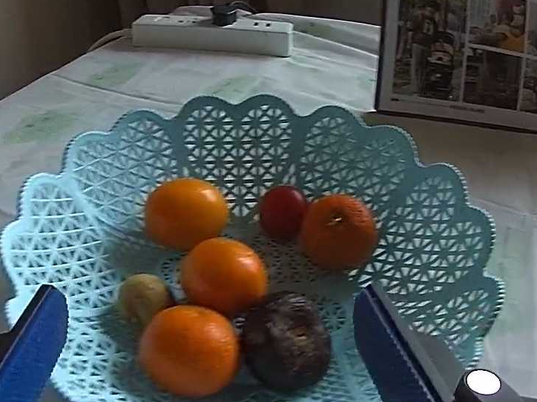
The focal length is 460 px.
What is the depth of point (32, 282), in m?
0.177
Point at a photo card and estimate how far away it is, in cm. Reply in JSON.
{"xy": [505, 59], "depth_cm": 34.8}
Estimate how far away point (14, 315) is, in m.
0.144
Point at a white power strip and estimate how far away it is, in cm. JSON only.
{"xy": [212, 33], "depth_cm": 50.1}
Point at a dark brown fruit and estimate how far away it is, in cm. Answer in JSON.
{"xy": [286, 338], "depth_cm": 16.9}
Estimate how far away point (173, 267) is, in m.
0.234
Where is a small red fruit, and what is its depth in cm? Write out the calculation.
Pixel: (282, 211)
Edges: (271, 239), (289, 186)
Size in the image = sqrt((289 - 271)^2 + (239 - 186)^2) = 56 px
Actual size ≈ 3.1 cm
Distance = focal length * actual size / size in the image = 460 * 3.1 / 56 = 25.5 cm
